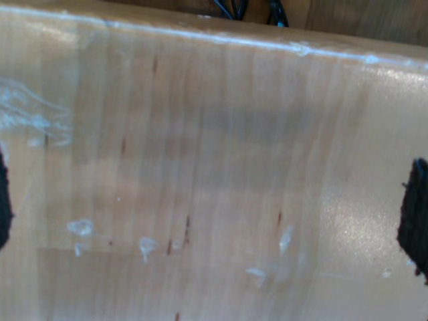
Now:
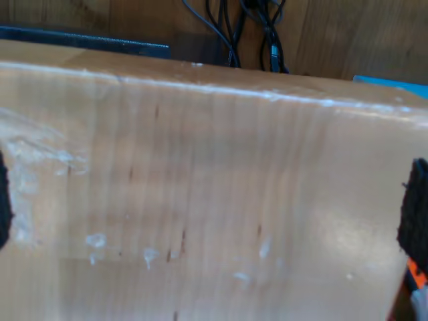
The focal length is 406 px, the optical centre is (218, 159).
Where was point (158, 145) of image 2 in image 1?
[156, 110]
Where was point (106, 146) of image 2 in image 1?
[92, 110]
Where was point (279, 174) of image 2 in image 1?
[306, 149]
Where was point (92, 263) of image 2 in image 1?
[77, 255]
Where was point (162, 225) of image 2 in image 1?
[161, 210]
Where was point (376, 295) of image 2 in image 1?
[413, 296]
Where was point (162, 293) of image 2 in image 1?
[161, 290]
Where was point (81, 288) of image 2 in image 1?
[64, 283]
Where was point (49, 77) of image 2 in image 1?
[18, 20]
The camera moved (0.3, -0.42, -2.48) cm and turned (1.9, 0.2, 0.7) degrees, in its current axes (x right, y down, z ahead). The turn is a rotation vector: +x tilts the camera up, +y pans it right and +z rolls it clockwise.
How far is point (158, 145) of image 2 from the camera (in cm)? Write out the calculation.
Same point in image 1: (156, 110)
Lens distortion: small
Without the rotation = (156, 110) rotated by (-1.9, -0.2, -0.7) degrees = (154, 124)
Parallax in y = 124 − 145 = -21 px
Pixels from centre = 124 − 159 = -35 px
Depth = (focal length × move down − pixels from centre × move ahead) ÷ parallax = (406 × (-0.42) − (-35) × (-2.48)) ÷ (-21) = (-170.52 − 86.8) ÷ (-21) = -257.32 ÷ (-21) = 12.3 cm
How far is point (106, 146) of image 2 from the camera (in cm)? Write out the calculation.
Same point in image 1: (92, 110)
Lens distortion: small
Without the rotation = (92, 110) rotated by (-1.9, -0.2, -0.7) degrees = (90, 125)
Parallax in y = 125 − 146 = -21 px
Pixels from centre = 125 − 159 = -34 px
Depth = (focal length × move down − pixels from centre × move ahead) ÷ parallax = (406 × (-0.42) − (-34) × (-2.48)) ÷ (-21) = (-170.52 − 84.32) ÷ (-21) = -254.84 ÷ (-21) = 12.1 cm
